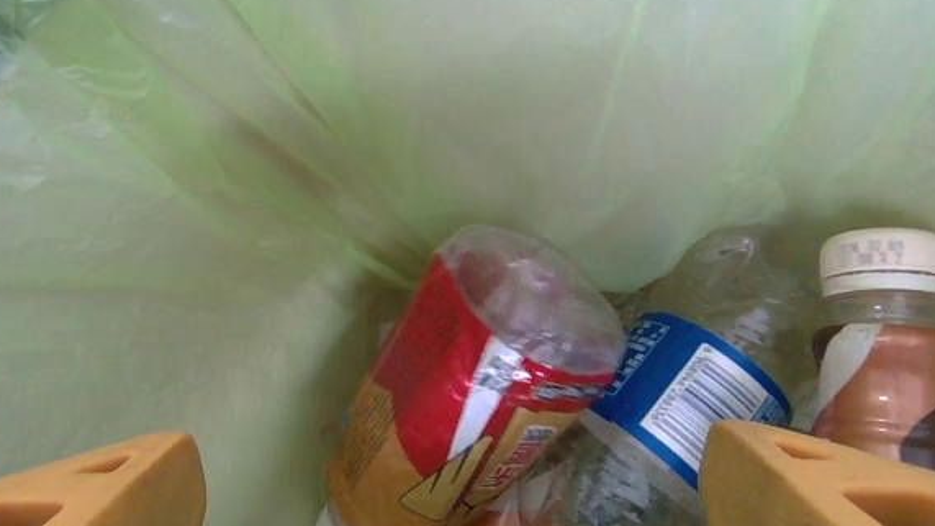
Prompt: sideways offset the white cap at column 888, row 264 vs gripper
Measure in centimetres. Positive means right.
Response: 12.1

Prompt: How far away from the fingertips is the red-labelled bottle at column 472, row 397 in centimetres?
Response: 8.1

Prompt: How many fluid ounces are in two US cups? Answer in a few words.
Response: 16 fluid ounces

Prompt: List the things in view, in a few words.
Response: Green plastic bag, red-and-tan wrapped container, two bottles, orange gripper fingers

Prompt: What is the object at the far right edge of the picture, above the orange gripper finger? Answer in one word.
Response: Bottle

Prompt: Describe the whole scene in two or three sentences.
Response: Several used drink and food containers lie together against a pale green plastic bag that looks like a bin liner. In the middle is a clear container with a red and tan wrapper, with a blue-labelled clear bottle and a brownish bottle to its right. Two orange gripper fingers reach in from the lower corners.

